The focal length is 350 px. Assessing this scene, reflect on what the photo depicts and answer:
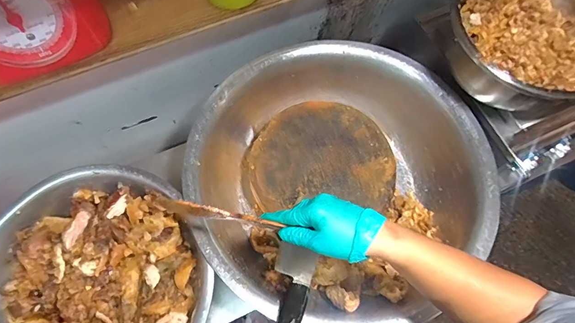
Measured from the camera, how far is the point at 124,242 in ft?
2.07

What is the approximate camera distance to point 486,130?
684 mm

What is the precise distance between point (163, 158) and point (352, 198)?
1.443 ft

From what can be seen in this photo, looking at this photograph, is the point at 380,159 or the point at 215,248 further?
the point at 380,159

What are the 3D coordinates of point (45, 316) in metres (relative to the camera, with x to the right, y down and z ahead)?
(-0.442, 0.284, 0.621)

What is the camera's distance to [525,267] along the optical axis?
5.083 feet

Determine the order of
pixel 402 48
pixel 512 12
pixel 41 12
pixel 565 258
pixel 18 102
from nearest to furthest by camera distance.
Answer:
pixel 41 12 < pixel 512 12 < pixel 18 102 < pixel 402 48 < pixel 565 258

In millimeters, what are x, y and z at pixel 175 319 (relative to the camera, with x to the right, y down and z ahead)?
(-200, 282, 615)

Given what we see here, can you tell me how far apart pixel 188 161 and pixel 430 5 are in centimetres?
82.2

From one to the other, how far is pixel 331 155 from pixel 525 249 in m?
1.26

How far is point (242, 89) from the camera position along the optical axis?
2.399 feet

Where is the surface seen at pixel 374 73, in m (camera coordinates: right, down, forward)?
(0.185, -0.186, 0.770)

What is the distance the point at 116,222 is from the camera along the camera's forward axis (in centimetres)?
64.1

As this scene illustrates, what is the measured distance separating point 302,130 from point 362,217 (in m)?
0.36

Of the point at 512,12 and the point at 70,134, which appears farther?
the point at 70,134

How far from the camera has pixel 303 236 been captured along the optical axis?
46.0 centimetres

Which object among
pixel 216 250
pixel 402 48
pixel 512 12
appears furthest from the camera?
pixel 402 48

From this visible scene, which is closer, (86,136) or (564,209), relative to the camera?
(86,136)

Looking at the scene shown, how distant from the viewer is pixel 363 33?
1.02 meters

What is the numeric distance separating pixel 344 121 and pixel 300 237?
0.39m

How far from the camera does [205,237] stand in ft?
1.96

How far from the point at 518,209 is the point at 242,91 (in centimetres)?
143.5

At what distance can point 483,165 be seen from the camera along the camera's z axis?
2.172 ft
